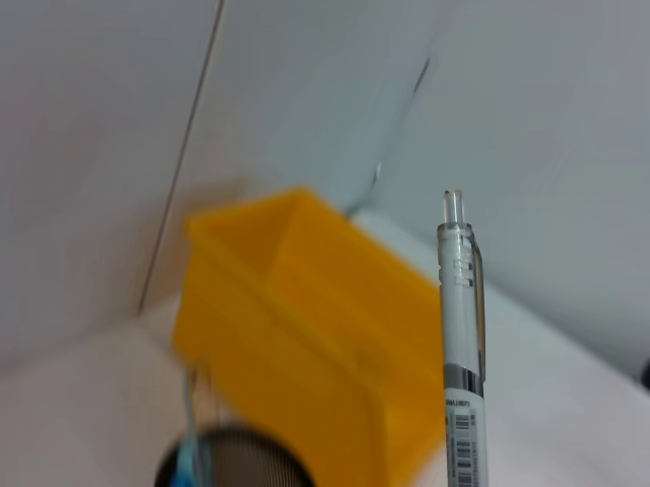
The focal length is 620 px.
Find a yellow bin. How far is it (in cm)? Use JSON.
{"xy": [312, 329], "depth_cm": 39.1}
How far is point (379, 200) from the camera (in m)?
0.847
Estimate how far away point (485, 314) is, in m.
0.717
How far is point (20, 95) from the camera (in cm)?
31.8
